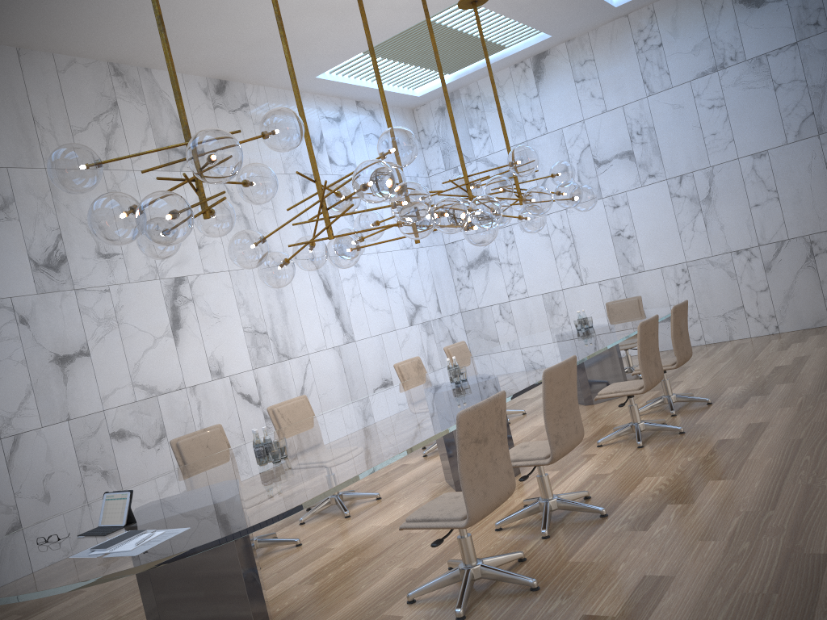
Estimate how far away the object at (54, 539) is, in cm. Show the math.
Edges: (36, 542), (69, 535)
Actual span ~ 16.8 cm
Span in the image = sqrt((69 - 36)**2 + (542 - 535)**2) = 34 px
Focal length ~ 720 px
Depth = focal length * actual span / span in the image = 720 * 16.8 / 34 = 355.8 cm
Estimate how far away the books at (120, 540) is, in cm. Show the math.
Edges: (90, 553), (140, 530)
Actual span ~ 24.1 cm
Span in the image = sqrt((140 - 90)**2 + (553 - 530)**2) = 55 px
Depth = focal length * actual span / span in the image = 720 * 24.1 / 55 = 315.5 cm
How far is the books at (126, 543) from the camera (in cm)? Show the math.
Edges: (89, 553), (164, 531)
Actual span ~ 33.5 cm
Span in the image = sqrt((164 - 89)**2 + (553 - 531)**2) = 78 px
Depth = focal length * actual span / span in the image = 720 * 33.5 / 78 = 309.2 cm
